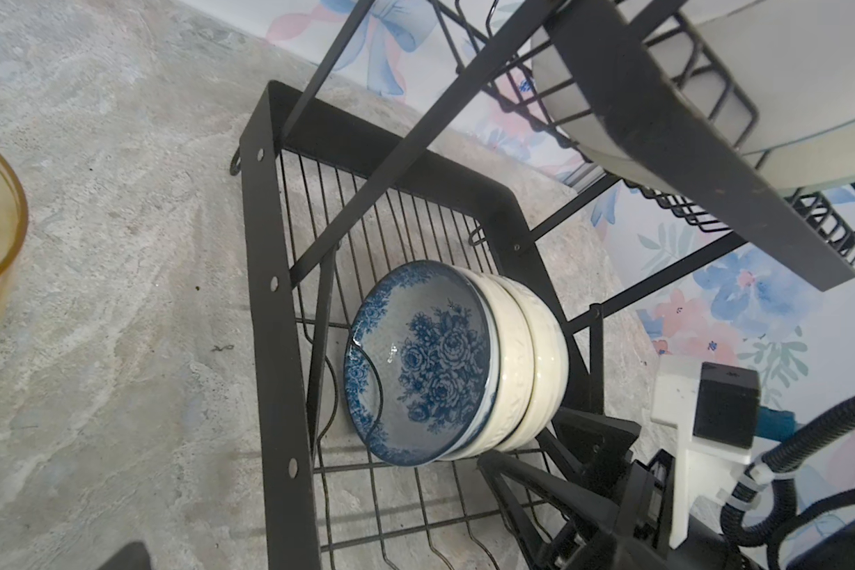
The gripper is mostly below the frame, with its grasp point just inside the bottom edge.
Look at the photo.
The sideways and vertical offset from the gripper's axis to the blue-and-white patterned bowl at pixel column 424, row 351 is 2.9 centimeters to the right and 7.5 centimeters down.
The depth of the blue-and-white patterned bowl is 29.9 centimeters.
